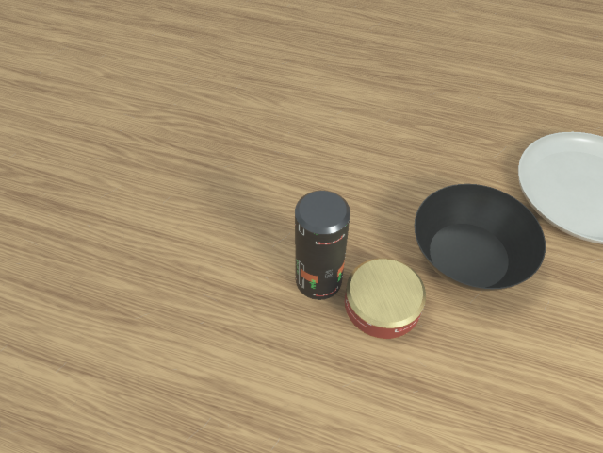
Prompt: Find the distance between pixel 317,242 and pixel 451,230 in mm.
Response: ~224 mm

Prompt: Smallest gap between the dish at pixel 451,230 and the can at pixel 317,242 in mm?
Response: ~83 mm

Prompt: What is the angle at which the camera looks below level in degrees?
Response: ~54 deg

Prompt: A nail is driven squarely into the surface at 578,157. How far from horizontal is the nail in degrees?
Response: ~90 deg

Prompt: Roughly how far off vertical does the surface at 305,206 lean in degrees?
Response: ~89 deg

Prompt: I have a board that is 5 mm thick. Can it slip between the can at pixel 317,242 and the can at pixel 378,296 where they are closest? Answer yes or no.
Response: Yes

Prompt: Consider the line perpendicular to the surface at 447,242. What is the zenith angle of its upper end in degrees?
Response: ~0 deg

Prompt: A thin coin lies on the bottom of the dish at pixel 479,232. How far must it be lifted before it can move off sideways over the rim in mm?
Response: ~45 mm

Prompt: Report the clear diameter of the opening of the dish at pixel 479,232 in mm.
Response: ~141 mm

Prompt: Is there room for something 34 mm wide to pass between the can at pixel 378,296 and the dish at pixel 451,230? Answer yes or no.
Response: No

